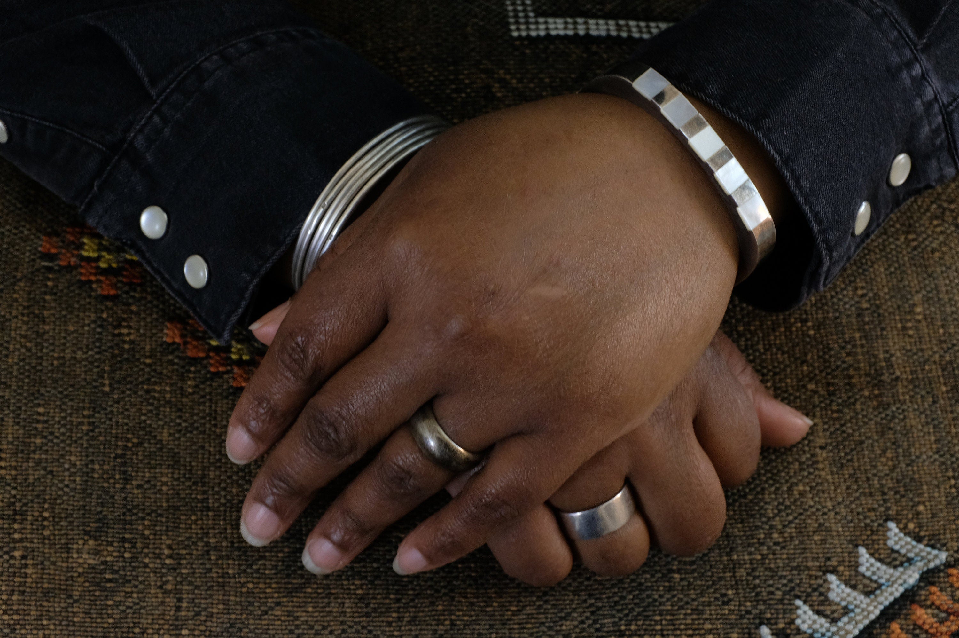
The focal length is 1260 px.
Operator: Tell me how far into the scene the stacked silver bangle located at (357, 186) sits, measured from the camera. Tell me briefly.
Robot: About 35.4 centimeters.
Operator: From where this photo was taken, how far away is the thin silver bangle located at (701, 150)? Answer in a sentence.
Robot: I'd say 32.9 centimeters.
Operator: Of pixel (863, 512) and pixel (418, 216), which sits deeper in the scene? Answer in a sentence.
Robot: The farther one is pixel (863, 512).
Operator: i need the depth for the silver ring located at (600, 517)
Answer in a sentence.
Robot: The depth is 35.4 centimeters.
Operator: Please report the distance between the lens and pixel (198, 96). Answer in a sentence.
Robot: It's about 36.1 centimeters away.
